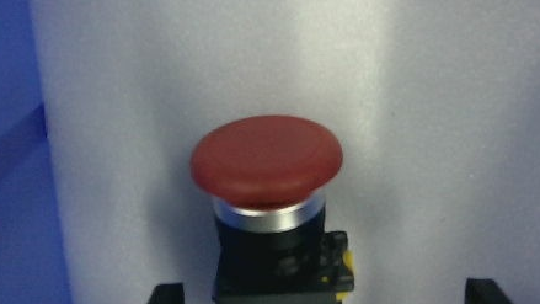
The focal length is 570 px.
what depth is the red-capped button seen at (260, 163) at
Around 14.3 cm.

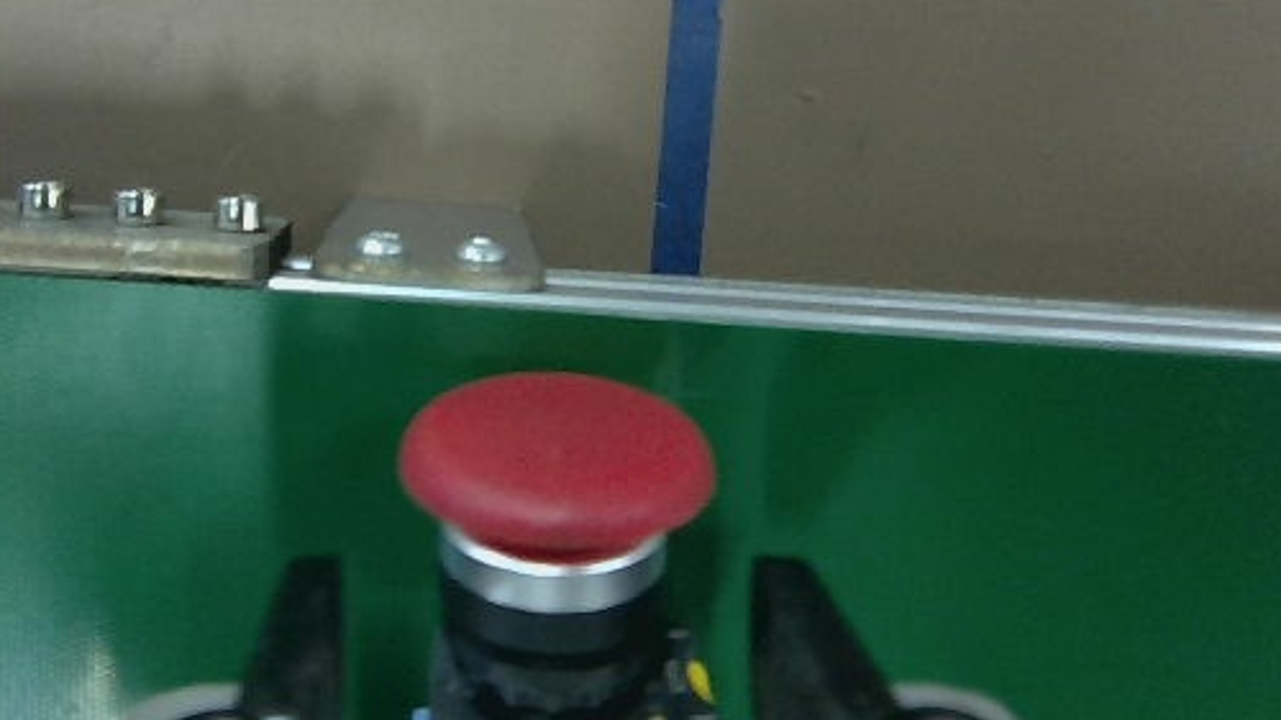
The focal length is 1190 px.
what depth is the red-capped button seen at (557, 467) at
Around 15.0 cm.

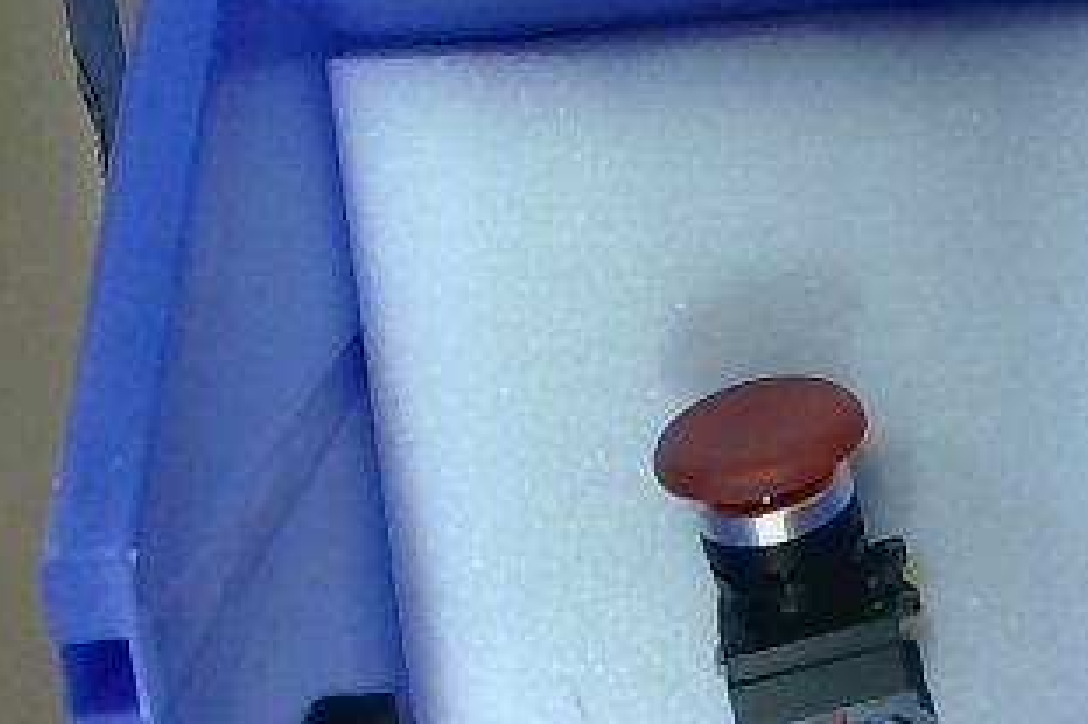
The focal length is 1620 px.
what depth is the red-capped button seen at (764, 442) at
Around 27.9 cm.

